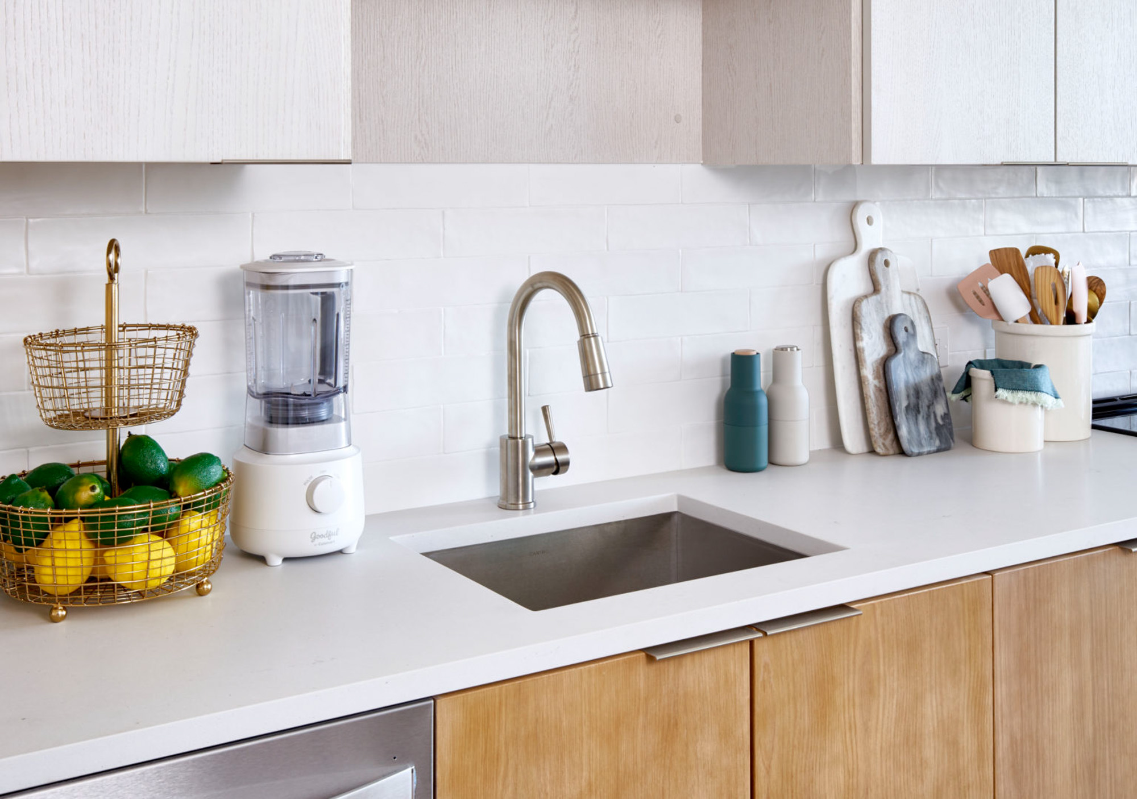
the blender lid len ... 0.15 m
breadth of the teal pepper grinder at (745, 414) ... 0.08 m
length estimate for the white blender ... 0.43 m
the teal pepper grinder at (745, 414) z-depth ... 2.97 m
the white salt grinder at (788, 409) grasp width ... 0.07 m
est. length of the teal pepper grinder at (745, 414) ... 0.20 m
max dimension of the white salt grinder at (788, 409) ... 0.21 m
